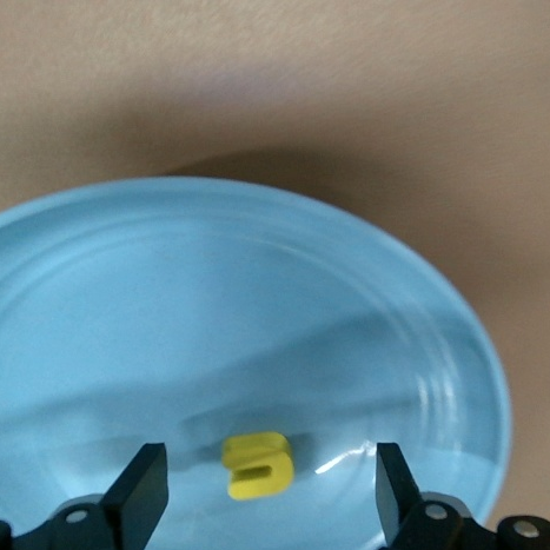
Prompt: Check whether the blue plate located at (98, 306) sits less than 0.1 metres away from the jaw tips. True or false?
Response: true

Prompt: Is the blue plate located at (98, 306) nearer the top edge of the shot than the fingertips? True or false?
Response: true

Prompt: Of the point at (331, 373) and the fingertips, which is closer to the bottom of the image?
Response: the fingertips

